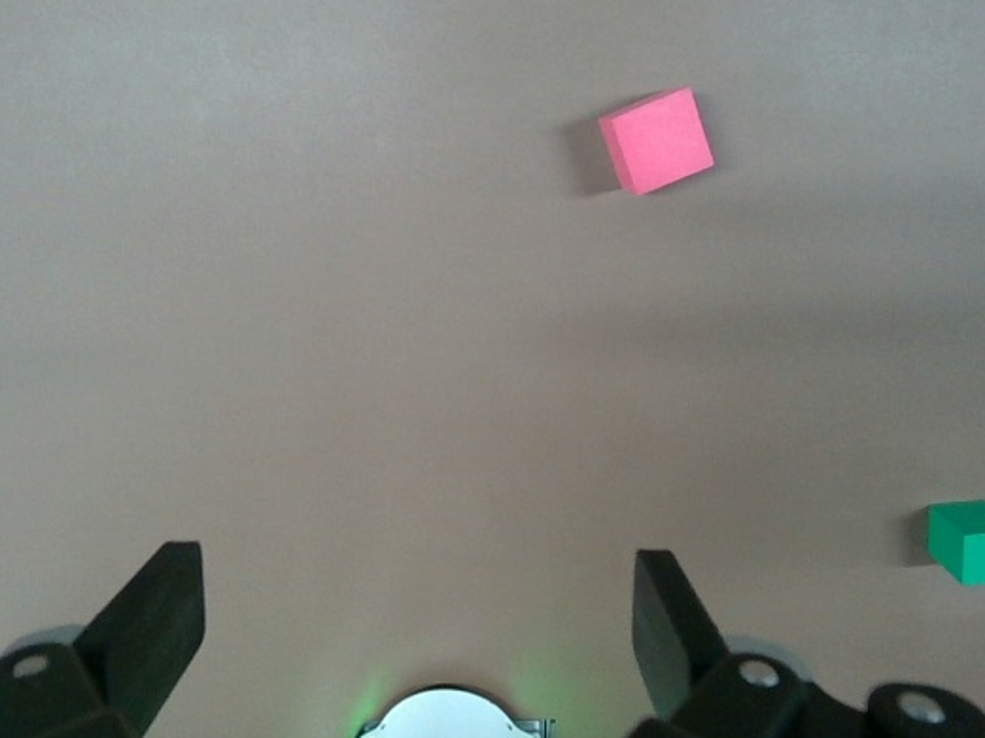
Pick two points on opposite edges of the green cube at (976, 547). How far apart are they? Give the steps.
True span ≈ 7.0 cm
Opposite edges: (976, 502), (976, 583)
Apparent span = 583 − 502 = 81 px
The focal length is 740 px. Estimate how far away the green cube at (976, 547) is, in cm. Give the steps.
Distance from the camera = focal length × true span / apparent span = 740 × 7.0 / 81 = 64.0 cm
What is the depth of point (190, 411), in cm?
65.2
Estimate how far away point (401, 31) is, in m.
0.566
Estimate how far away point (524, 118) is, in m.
0.581
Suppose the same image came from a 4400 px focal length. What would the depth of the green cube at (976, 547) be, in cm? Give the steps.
Distance from the camera = focal length × true span / apparent span = 4400 × 7.0 / 81 = 380.2 cm
